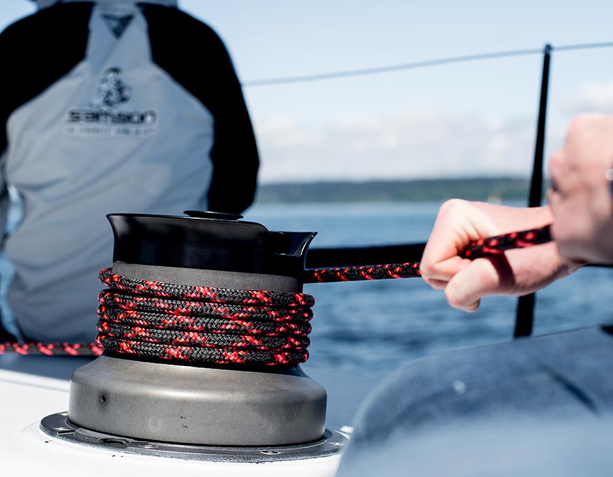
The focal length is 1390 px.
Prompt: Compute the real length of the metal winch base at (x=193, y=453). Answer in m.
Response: 0.188 m or so.

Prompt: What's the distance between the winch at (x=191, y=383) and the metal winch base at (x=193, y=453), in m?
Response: About 0.043 m.

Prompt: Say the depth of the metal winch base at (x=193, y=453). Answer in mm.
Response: Depth: 858 mm.

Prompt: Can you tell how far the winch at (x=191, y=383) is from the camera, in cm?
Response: Its depth is about 86.7 cm.

